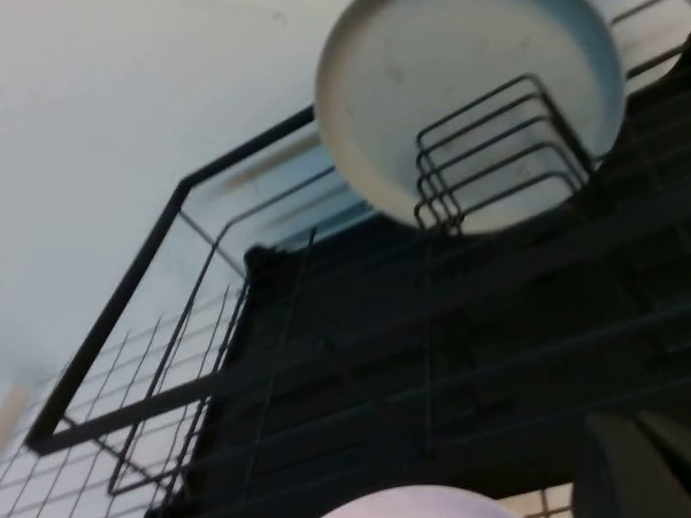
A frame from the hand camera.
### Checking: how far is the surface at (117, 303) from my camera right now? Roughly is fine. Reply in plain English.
The surface at (117, 303) sits 21 inches from the camera.

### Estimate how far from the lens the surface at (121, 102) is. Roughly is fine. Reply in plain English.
Along the camera's viewing axis, the surface at (121, 102) is 25 inches out.

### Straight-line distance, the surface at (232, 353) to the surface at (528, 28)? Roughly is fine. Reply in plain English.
In the real scene, the surface at (232, 353) and the surface at (528, 28) are separated by 13 inches, point to point.

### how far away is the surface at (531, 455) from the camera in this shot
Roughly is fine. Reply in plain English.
Measured from the camera, the surface at (531, 455) is 13 inches away.

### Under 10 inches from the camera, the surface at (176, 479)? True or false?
false

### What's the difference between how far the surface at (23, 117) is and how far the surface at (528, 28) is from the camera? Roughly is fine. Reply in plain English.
Seen from the camera, the surface at (23, 117) lies further off than the surface at (528, 28) by about 9 inches.

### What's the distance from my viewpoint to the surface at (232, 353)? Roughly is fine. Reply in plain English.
The estimated depth of the surface at (232, 353) from the camera is 23 inches.

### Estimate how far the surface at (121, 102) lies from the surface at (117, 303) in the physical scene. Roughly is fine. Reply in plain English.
Between the surface at (117, 303) and the surface at (121, 102), the distance is 8 inches.

